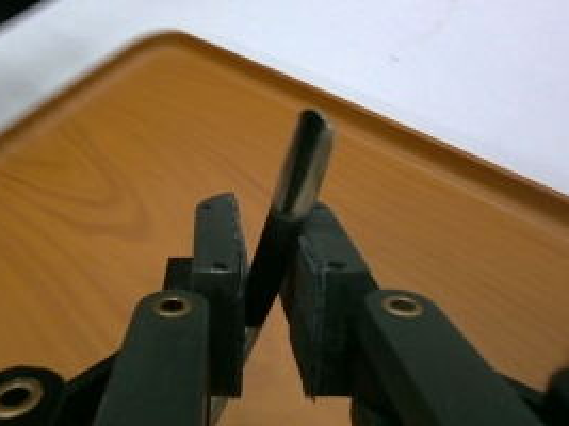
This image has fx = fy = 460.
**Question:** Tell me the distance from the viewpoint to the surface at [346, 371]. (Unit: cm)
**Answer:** Roughly 7.9 centimeters

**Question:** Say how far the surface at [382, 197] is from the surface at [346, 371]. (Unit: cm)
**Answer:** Roughly 15.2 centimeters

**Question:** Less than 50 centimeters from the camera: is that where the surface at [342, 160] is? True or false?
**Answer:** True

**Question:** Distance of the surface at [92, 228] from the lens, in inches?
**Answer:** Roughly 9.4 inches

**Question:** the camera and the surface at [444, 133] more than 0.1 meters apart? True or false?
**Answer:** True

